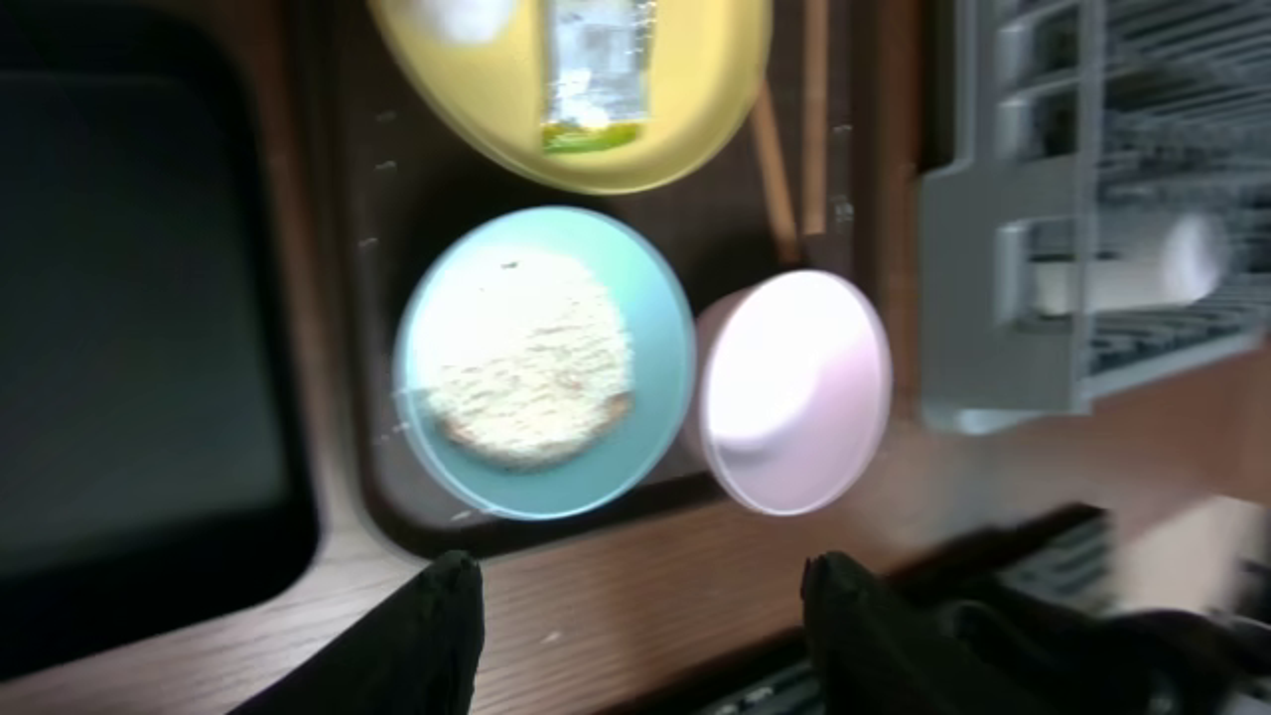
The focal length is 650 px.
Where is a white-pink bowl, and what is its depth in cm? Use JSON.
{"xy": [791, 400], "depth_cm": 36.0}
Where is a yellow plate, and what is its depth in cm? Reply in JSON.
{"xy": [479, 82], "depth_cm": 26.0}
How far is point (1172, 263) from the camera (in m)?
0.548
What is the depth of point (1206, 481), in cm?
69.7
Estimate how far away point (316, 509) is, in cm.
24.9
